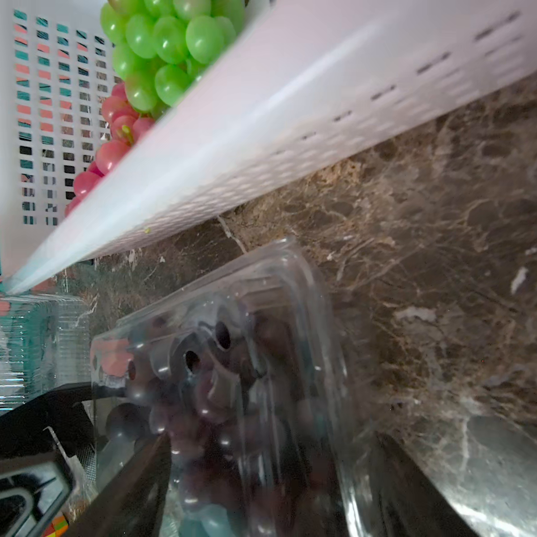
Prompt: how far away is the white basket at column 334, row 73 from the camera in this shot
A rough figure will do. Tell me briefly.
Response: Approximately 0.03 m.

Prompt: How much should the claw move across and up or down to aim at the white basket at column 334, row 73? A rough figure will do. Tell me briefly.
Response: Adjust 0.01 m to the right and 0.09 m up.

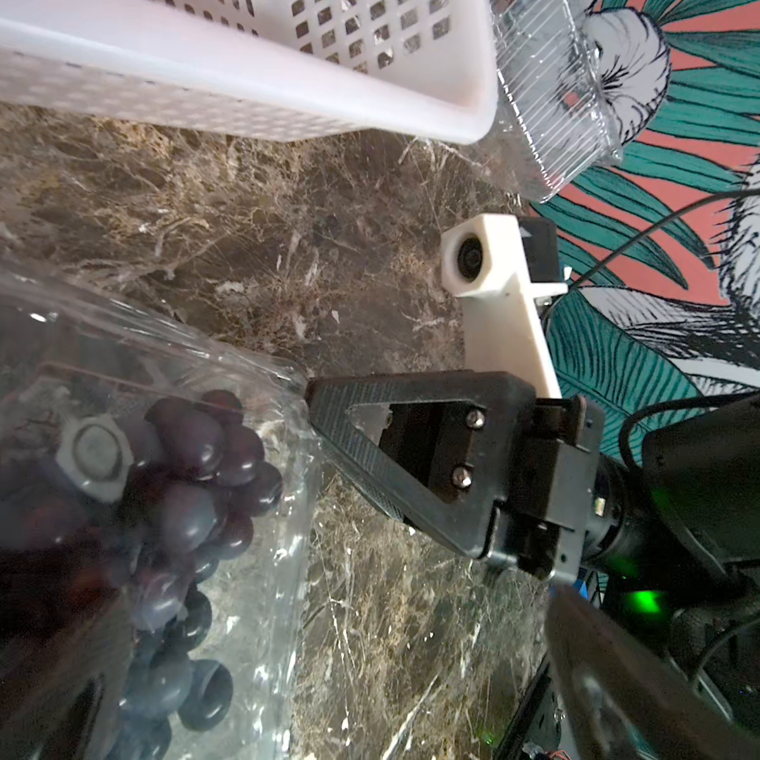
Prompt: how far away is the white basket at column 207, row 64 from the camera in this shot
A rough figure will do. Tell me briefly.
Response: Approximately 0.09 m.

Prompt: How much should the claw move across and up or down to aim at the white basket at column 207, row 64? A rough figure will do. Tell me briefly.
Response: Adjust 0.03 m to the left and 0.10 m up.

